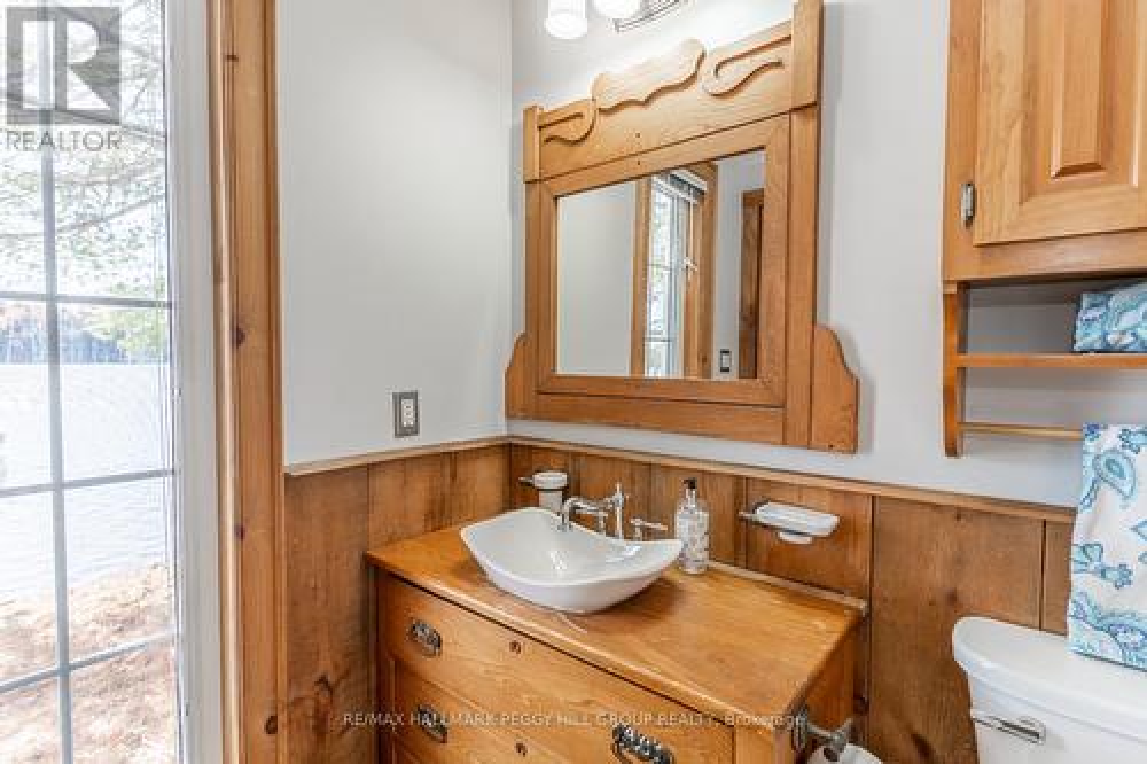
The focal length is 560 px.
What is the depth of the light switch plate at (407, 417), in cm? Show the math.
Opposite edges: (404, 391), (405, 437)
Real span ≈ 12.4 cm
Span in pixels = √((405 − 404)² + (437 − 391)²) = 46 px
Depth = focal length × real span ÷ span in pixels = 560 × 12.4 ÷ 46 = 151.0 cm
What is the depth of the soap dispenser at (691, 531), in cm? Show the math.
Opposite edges: (691, 476), (691, 573)
Real span ≈ 22.1 cm
Span in pixels = 573 − 476 = 97 px
Depth = focal length × real span ÷ span in pixels = 560 × 22.1 ÷ 97 = 127.6 cm
